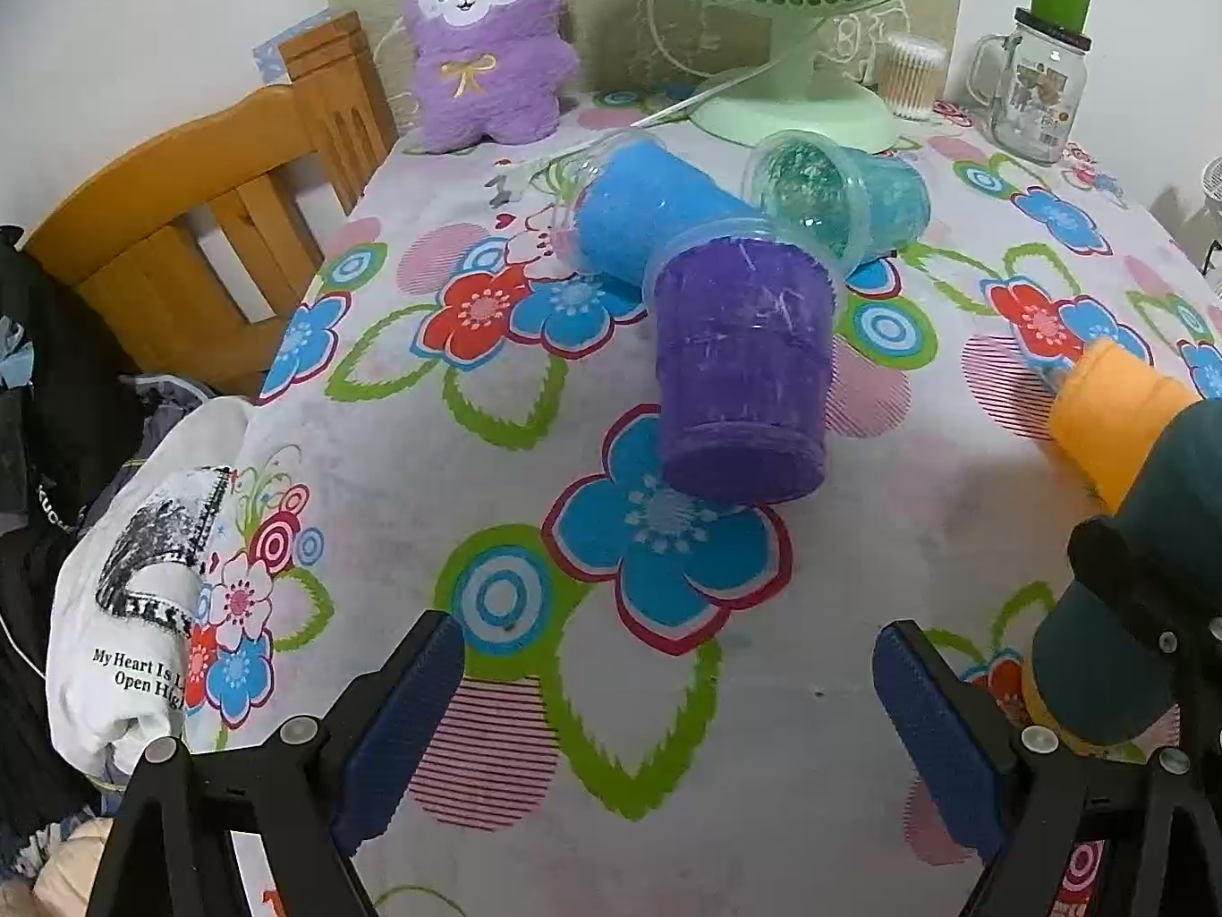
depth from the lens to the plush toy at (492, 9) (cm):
28
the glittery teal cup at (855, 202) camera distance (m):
0.20
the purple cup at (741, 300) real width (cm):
6
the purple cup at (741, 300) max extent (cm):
10
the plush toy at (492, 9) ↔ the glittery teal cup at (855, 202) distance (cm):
31
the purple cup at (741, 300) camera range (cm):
16
